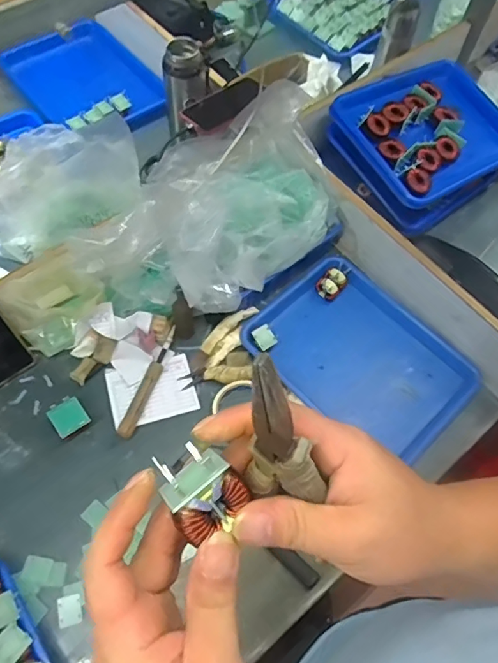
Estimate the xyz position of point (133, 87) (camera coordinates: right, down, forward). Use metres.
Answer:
(-0.251, -0.532, 1.081)

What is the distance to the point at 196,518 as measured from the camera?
0.249m

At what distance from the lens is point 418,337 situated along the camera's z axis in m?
0.846

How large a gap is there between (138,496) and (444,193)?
32.05 inches

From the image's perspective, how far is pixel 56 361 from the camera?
0.803m

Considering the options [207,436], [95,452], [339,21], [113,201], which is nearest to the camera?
[207,436]

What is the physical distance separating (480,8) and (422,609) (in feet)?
3.841

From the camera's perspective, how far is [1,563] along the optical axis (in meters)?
0.644

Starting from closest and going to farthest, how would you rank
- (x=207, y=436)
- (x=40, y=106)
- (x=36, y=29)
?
(x=207, y=436) < (x=36, y=29) < (x=40, y=106)

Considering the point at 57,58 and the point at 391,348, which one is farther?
the point at 57,58

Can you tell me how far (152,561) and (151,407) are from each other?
0.529m

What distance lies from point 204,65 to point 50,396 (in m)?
0.644

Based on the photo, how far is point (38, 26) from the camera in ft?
1.036

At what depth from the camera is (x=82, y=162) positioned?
2.639 ft

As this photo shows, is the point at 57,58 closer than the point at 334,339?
No

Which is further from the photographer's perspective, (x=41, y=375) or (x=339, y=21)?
(x=339, y=21)

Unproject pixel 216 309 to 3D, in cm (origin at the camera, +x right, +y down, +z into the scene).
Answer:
(-5.0, -3.3, 75.3)

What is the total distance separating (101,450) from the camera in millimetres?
753

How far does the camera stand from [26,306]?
2.357 ft

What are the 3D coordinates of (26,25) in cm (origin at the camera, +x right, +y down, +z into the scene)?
(-13.9, -19.2, 31.1)

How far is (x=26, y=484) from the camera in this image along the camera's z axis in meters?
0.731

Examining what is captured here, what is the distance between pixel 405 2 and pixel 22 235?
833mm

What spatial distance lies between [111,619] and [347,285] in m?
0.716
